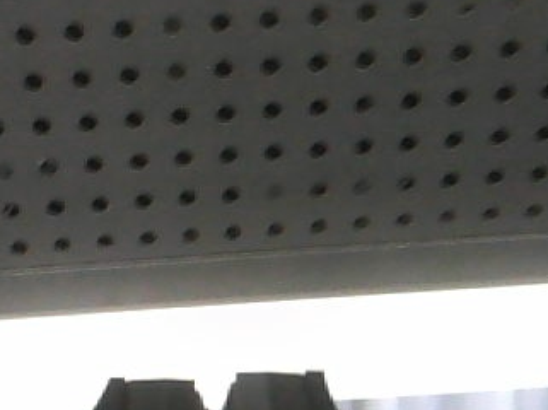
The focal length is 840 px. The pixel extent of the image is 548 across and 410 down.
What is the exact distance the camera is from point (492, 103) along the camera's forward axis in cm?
29.9

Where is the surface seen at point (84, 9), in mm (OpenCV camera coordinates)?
(-60, -62, 267)

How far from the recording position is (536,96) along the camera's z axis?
300 millimetres

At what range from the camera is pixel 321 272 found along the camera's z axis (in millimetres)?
324

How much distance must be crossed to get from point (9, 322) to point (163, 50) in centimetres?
12.3

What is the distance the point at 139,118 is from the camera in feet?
0.956

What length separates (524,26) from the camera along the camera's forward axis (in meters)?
0.287

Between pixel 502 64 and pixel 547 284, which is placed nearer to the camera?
pixel 502 64

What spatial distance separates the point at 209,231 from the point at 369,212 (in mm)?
60

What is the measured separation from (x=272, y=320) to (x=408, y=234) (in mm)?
61

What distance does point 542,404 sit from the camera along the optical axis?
1165mm

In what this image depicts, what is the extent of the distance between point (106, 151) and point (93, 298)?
0.061 m

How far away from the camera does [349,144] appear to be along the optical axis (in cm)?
30.1

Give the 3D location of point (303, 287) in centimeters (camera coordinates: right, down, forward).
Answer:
(1.1, 3.2, 32.5)

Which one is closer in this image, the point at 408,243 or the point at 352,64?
the point at 352,64

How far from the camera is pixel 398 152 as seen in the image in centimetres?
30.4

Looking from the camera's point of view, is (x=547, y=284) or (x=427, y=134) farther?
(x=547, y=284)

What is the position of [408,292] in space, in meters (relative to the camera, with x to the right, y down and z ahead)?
(0.052, 0.034, 0.333)

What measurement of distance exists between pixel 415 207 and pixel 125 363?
12.2 centimetres

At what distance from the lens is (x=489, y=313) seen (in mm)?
330

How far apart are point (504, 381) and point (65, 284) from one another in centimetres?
17.0
